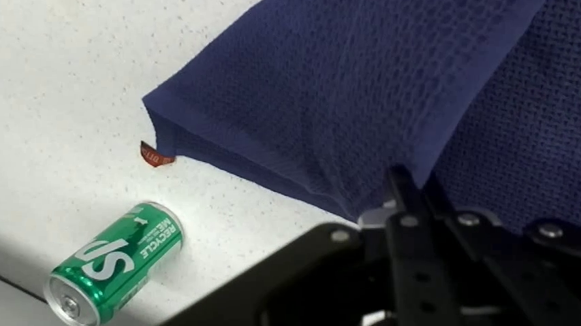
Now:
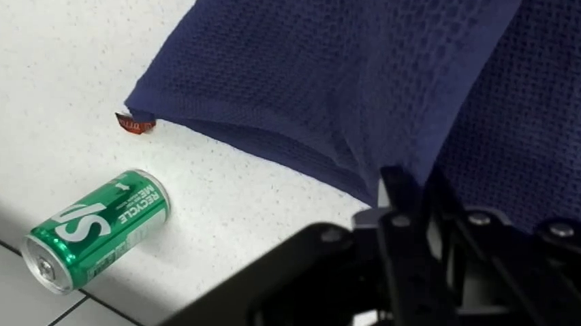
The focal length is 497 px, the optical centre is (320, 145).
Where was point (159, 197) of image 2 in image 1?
[176, 230]
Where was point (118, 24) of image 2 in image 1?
[144, 66]
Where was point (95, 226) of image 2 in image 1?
[120, 263]
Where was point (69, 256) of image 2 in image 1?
[97, 293]
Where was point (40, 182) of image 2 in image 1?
[35, 209]
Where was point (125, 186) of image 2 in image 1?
[144, 220]
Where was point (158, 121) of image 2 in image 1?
[178, 157]
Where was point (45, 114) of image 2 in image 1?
[49, 144]
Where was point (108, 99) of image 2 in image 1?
[125, 133]
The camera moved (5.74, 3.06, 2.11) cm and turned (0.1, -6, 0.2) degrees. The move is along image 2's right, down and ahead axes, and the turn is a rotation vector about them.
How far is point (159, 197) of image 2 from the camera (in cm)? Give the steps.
In image 1: (176, 230)
Lens distortion: small
With the camera's turn undone = (176, 230) rotated by (-0.1, 6, -0.2) degrees = (231, 229)
Disparity in x = 231 - 159 = 72 px
Pixels from centre = 231 - 320 = -89 px
Depth = (focal length * move right - pixels from centre * move ahead) / disparity = (497 * 5.74 - (-89) * 2.11) / 72 = (2852.78 - (-187.79)) / 72 = 3040.57 / 72 = 42.2 cm
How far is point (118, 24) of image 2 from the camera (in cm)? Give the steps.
In image 1: (144, 66)
Lens distortion: small
With the camera's turn undone = (144, 66) rotated by (-0.1, 6, -0.2) degrees = (200, 70)
Disparity in x = 200 - 118 = 82 px
Pixels from centre = 200 - 320 = -120 px
Depth = (focal length * move right - pixels from centre * move ahead) / disparity = (497 * 5.74 - (-120) * 2.11) / 82 = (2852.78 - (-253.2)) / 82 = 3105.98 / 82 = 37.9 cm
